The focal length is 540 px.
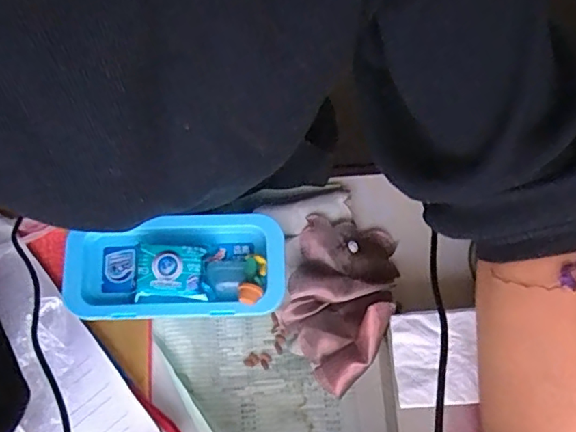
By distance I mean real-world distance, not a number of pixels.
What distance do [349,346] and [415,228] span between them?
0.485ft

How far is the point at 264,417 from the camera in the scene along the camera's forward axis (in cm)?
53.0

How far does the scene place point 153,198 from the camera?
0.29 metres

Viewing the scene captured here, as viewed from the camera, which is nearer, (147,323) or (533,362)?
(533,362)

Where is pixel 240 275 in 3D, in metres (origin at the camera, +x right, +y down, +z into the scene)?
(-0.039, 0.048, 0.446)

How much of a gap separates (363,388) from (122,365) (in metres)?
0.24

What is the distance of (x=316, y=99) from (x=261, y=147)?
0.04 m

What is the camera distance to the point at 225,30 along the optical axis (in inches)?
9.39

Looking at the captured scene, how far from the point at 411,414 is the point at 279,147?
0.30 m

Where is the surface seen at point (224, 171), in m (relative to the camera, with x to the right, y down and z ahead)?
(-0.034, -0.024, 0.291)

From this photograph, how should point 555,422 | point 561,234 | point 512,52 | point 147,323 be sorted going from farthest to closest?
point 147,323 > point 561,234 > point 555,422 > point 512,52

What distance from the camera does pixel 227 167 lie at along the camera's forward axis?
0.947ft

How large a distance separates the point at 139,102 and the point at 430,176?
15.6 centimetres

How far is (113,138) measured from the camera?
25.7cm

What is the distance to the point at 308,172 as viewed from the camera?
0.53 meters

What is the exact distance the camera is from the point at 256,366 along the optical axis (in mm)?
541

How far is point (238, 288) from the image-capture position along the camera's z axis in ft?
1.43

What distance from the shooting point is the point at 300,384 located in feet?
1.76

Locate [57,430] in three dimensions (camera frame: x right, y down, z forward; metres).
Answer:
(-0.205, 0.192, 0.484)

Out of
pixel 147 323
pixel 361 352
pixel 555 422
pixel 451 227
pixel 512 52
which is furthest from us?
pixel 147 323

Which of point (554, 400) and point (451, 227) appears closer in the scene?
point (554, 400)

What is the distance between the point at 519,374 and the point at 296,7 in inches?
8.69
